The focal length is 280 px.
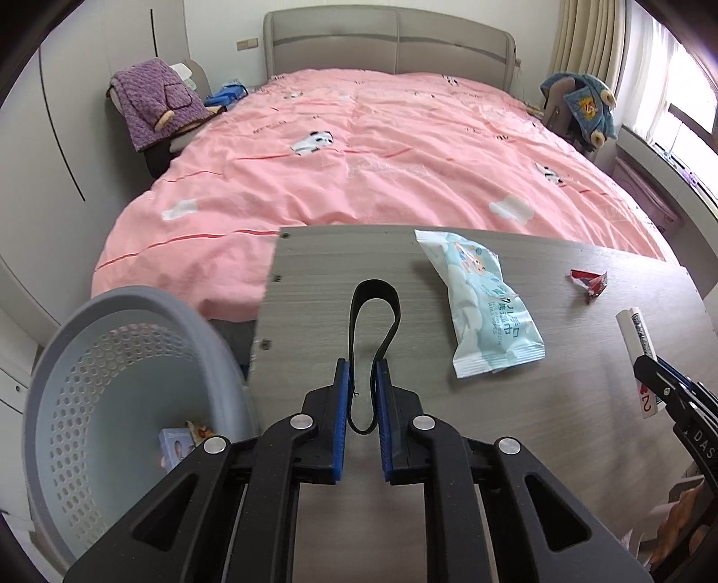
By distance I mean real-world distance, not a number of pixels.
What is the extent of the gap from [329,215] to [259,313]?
9.37 inches

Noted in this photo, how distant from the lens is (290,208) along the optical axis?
0.382m

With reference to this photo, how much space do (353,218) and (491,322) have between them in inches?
10.91

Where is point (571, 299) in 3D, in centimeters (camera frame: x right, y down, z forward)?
(19.4, -0.6, 19.9)

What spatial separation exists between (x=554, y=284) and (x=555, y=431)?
134mm

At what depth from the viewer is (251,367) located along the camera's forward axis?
0.539 ft

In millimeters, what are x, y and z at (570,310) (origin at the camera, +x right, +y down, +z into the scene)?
(186, 4, 193)

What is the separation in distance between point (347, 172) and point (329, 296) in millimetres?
328

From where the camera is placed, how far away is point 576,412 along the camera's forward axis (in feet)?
0.468

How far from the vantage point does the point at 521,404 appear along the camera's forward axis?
150 mm

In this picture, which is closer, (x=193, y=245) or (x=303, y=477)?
(x=303, y=477)

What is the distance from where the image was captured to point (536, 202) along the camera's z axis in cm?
39.0

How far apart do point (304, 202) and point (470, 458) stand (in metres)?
0.400

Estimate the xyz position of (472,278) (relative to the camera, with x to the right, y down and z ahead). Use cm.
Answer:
(7.1, -1.7, 16.4)

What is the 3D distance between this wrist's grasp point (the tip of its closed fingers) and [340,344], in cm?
4.8

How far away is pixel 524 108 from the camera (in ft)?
3.791

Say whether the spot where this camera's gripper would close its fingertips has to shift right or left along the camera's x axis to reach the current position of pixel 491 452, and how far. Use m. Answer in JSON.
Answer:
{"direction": "right", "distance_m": 0.039}

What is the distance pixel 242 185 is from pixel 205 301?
218mm

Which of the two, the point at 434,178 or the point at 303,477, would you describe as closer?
the point at 303,477

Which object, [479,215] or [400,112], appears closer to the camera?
[479,215]

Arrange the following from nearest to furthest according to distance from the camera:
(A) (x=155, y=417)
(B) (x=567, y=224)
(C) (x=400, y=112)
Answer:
(A) (x=155, y=417) → (B) (x=567, y=224) → (C) (x=400, y=112)

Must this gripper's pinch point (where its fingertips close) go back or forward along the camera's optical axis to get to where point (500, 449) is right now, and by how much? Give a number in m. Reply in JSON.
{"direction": "back", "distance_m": 0.068}

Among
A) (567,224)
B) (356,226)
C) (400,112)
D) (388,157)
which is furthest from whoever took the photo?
(400,112)

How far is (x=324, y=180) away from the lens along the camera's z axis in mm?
425

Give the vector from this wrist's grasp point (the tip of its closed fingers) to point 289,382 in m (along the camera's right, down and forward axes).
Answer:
(-0.043, 0.012, 0.029)

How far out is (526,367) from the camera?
0.542ft

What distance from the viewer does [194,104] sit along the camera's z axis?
89.7 cm
